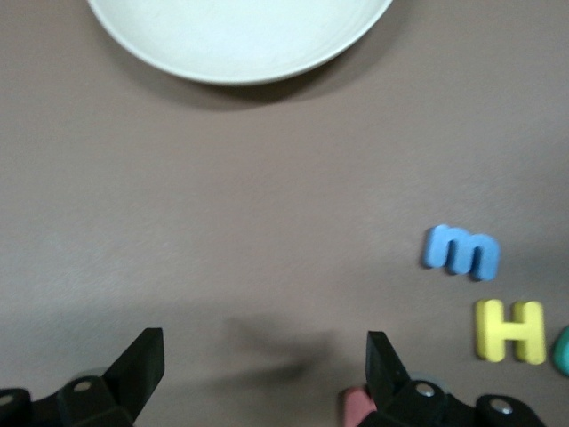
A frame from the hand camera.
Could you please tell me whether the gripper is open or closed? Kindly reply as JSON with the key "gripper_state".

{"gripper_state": "open"}

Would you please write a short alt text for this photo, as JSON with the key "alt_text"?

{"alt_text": "Black gripper jaws above a grey surface with a pale round dish, a blue letter m and a yellow letter H."}

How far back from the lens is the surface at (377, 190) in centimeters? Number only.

20.1

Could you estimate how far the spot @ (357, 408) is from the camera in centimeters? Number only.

17.6

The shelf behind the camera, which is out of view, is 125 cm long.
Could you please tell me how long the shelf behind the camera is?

The shelf behind the camera is 125 cm long.

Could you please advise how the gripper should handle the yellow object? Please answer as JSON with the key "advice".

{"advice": "Line the jaws up on opposite sides of the yellow letter, close them gently, and lift straight up without bumping the pieces beside it."}

